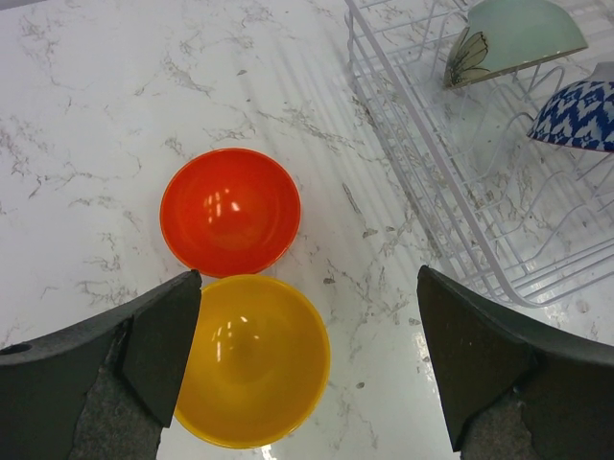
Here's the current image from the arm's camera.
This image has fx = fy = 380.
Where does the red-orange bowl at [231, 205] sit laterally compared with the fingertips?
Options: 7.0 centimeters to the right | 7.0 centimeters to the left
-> 7.0 centimeters to the left
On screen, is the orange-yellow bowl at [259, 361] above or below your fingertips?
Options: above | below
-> below
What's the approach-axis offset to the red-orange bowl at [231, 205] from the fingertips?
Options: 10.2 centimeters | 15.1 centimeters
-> 15.1 centimeters
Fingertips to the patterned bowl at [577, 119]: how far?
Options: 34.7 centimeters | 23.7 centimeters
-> 23.7 centimeters
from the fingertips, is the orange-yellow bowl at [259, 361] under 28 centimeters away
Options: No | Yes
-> Yes
